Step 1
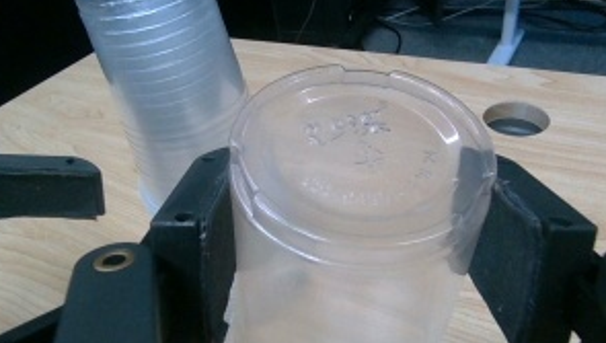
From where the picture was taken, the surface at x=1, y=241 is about 34.5 cm away.
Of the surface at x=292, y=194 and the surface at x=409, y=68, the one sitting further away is the surface at x=409, y=68.
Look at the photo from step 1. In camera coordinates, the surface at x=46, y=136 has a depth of 45.9 cm.
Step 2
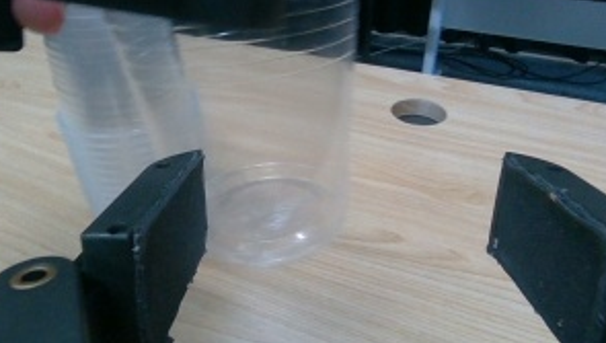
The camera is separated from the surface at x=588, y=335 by 7.2 cm.
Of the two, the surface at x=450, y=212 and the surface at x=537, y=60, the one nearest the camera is the surface at x=450, y=212.
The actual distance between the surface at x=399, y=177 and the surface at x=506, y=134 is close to 11.7 cm.
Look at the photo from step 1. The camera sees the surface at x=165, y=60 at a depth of 16.3 cm.
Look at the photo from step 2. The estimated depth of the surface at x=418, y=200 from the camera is 30.8 cm.
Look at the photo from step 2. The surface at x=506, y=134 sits 37.5 cm from the camera.
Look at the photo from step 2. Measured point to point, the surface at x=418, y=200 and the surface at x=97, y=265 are 26.4 cm apart.
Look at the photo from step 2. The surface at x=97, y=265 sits 6.9 cm from the camera.
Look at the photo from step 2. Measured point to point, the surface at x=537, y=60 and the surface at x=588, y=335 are 217.5 cm apart.
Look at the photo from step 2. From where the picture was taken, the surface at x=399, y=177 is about 32.8 cm away.
